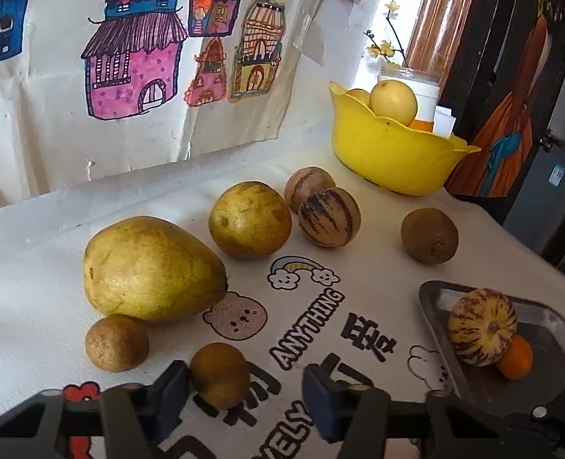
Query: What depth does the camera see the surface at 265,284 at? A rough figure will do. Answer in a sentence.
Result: From the viewpoint of this photo, the surface at 265,284 is 9 in away.
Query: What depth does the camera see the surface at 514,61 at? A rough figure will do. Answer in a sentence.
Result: From the viewpoint of this photo, the surface at 514,61 is 29 in away.
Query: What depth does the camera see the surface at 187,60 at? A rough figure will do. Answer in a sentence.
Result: From the viewpoint of this photo, the surface at 187,60 is 9 in away.
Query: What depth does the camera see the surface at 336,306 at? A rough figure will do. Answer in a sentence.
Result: From the viewpoint of this photo, the surface at 336,306 is 9 in away.
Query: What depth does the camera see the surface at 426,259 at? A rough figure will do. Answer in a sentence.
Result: From the viewpoint of this photo, the surface at 426,259 is 12 in away.
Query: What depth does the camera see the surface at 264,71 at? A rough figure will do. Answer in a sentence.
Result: From the viewpoint of this photo, the surface at 264,71 is 13 in away.
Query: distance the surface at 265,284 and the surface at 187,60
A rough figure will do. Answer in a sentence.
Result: A straight line from the surface at 265,284 to the surface at 187,60 would be 7 in long.
